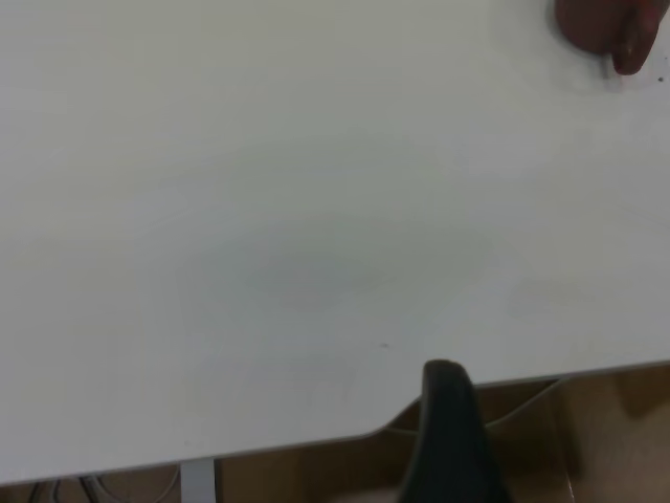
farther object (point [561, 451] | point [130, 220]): point [561, 451]
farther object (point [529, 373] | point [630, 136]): point [630, 136]
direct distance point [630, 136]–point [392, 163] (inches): 7.4
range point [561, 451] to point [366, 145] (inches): 35.7
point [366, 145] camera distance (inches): 20.0
